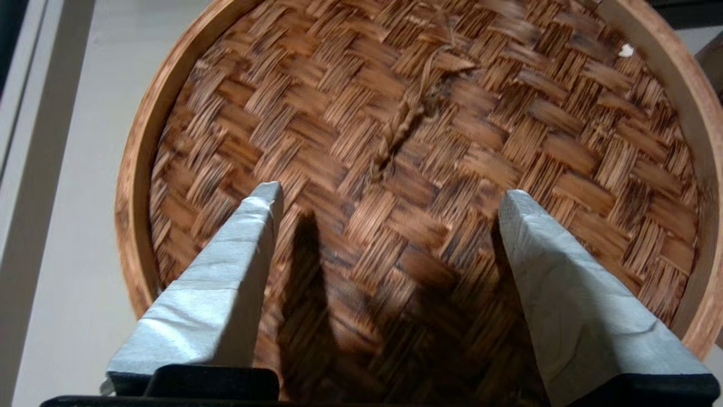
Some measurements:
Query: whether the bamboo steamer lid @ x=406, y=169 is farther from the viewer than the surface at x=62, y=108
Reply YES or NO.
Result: NO
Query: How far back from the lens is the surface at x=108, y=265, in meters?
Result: 0.274 meters
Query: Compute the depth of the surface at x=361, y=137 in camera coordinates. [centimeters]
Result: 16.7 centimeters
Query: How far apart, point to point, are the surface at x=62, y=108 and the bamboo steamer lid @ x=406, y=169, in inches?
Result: 12.4 inches
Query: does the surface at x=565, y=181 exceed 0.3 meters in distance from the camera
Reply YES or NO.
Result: NO
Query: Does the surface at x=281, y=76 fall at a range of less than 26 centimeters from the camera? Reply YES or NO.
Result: YES
